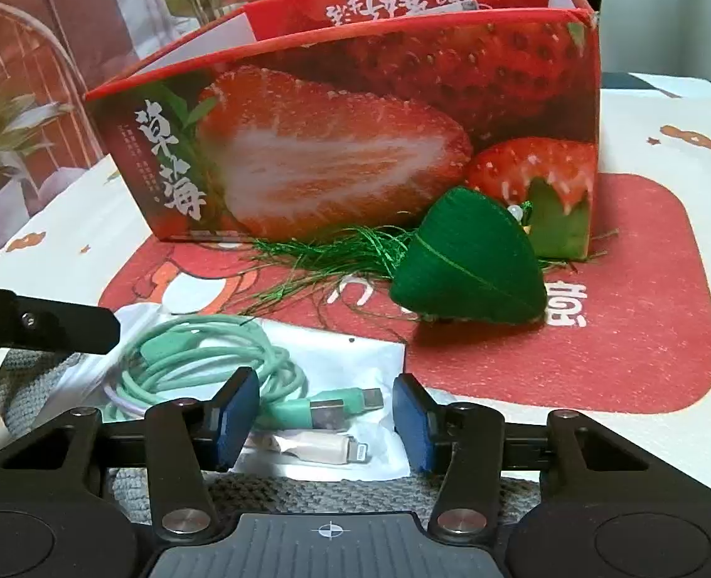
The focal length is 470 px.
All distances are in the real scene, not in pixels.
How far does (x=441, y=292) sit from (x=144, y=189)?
232 millimetres

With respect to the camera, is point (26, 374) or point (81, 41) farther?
point (81, 41)

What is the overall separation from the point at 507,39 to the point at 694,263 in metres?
0.16

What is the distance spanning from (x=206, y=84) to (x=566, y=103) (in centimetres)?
18.1

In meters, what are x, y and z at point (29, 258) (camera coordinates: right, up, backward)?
(-0.333, 0.029, -0.396)

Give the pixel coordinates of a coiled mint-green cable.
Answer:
(216,356)

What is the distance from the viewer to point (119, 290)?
0.31 meters

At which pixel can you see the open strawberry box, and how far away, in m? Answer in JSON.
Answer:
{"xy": [347, 130], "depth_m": 0.221}

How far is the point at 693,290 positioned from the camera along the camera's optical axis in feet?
0.64

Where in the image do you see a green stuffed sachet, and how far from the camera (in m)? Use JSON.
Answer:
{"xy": [470, 268], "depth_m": 0.181}

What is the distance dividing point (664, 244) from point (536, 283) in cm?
10.1

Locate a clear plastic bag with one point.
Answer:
[347, 369]

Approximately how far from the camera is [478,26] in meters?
0.16

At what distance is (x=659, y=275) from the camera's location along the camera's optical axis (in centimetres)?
20.8

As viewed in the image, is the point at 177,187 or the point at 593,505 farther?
the point at 177,187

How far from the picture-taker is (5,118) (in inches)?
16.13

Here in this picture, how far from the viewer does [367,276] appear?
10.29 inches

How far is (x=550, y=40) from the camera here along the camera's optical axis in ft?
0.51

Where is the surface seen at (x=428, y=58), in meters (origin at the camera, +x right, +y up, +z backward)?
(0.032, 0.097, -0.181)

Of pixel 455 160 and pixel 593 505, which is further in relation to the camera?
pixel 455 160

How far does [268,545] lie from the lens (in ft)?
0.18
